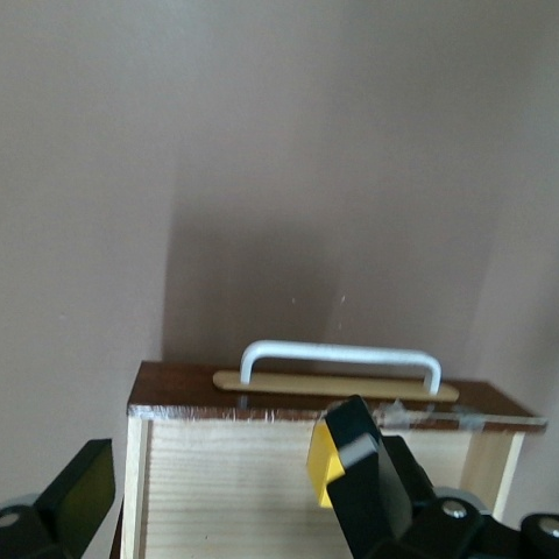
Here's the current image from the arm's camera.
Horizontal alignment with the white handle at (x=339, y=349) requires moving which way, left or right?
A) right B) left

A

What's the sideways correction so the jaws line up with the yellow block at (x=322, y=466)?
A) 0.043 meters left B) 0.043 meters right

B

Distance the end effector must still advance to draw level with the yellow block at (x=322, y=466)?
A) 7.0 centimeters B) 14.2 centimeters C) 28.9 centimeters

B

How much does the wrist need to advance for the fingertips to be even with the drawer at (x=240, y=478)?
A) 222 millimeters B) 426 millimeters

A

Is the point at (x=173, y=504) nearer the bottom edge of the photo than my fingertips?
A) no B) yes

B

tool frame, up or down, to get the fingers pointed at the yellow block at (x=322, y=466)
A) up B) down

B

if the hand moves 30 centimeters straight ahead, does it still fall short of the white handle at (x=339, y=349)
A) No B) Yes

A

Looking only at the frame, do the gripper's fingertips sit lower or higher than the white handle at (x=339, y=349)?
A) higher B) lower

B

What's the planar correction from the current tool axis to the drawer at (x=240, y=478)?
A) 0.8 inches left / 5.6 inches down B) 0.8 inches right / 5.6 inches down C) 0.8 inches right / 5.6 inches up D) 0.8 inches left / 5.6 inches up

A

